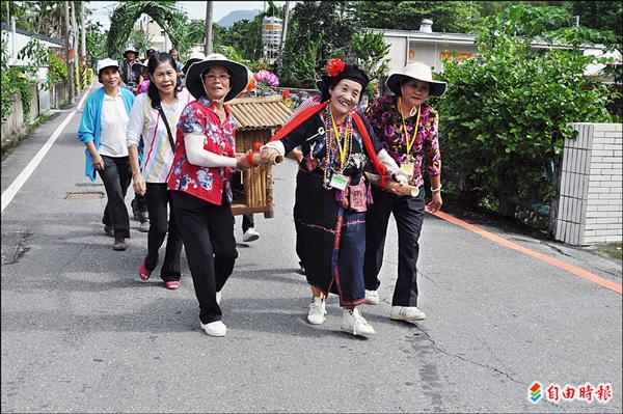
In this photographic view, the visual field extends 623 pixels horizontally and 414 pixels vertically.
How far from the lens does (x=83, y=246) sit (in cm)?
666

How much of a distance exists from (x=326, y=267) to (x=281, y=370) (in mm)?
746

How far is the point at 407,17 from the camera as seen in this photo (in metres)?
42.6

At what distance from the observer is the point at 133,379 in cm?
378

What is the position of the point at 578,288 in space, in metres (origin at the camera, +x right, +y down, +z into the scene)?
(1.98, 0.61, 5.56)

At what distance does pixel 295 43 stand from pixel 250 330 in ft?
115

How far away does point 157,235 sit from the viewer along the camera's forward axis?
215 inches

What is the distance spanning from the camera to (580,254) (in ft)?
21.5

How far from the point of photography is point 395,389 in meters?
3.81

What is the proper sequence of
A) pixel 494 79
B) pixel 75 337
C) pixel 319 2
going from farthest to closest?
pixel 319 2, pixel 494 79, pixel 75 337

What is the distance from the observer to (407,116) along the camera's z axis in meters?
4.72

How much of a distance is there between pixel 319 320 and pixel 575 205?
3224 millimetres

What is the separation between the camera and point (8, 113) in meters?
11.0

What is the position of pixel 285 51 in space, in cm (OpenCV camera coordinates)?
(-133, -781, 3769)

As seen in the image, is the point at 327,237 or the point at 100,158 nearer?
the point at 327,237

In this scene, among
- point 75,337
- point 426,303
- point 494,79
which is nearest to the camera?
point 75,337

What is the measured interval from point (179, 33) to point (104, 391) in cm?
1072

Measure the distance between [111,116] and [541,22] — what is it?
5.19 metres

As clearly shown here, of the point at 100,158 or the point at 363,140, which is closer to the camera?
the point at 363,140

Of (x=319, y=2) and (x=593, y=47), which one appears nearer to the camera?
(x=593, y=47)

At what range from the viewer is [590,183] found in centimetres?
667

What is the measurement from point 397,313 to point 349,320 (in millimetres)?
447

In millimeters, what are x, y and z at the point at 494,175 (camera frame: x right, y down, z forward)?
(1919, -326, 7871)
